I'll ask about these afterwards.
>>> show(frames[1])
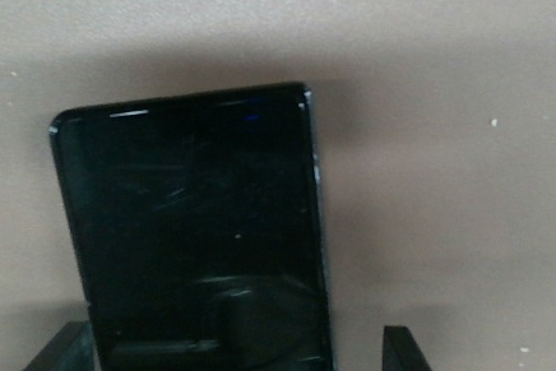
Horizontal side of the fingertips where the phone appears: left
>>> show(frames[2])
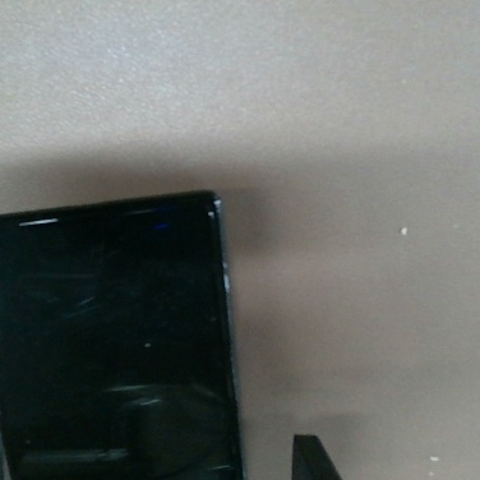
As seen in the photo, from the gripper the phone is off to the left.
